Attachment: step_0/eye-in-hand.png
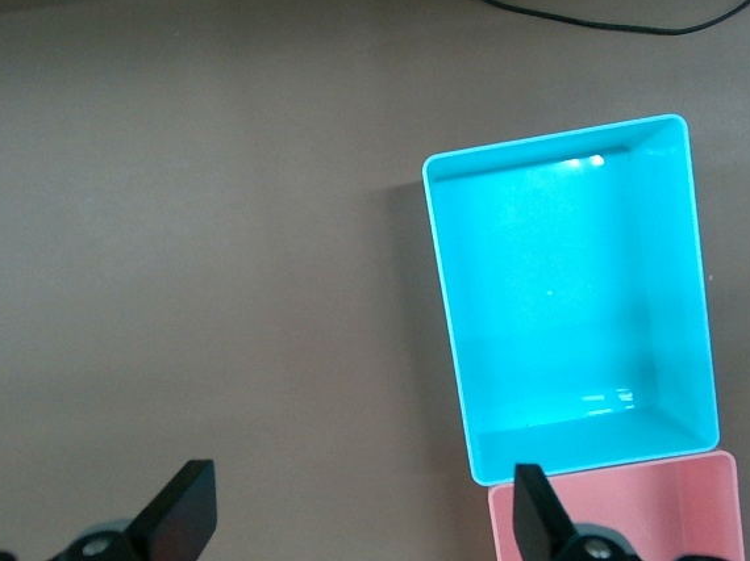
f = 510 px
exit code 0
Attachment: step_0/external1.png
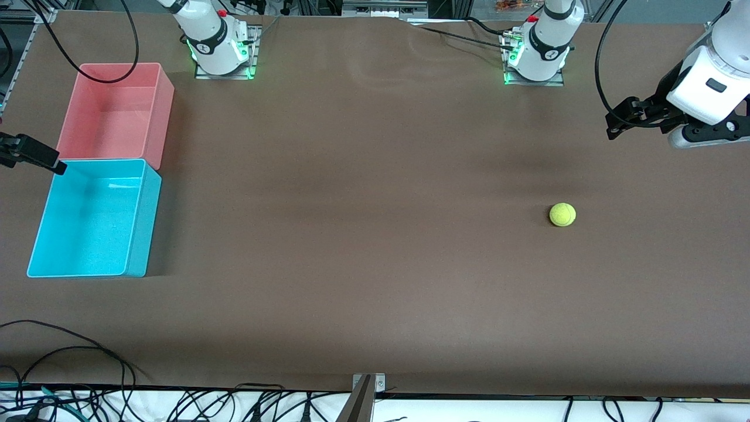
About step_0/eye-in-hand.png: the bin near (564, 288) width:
254 mm
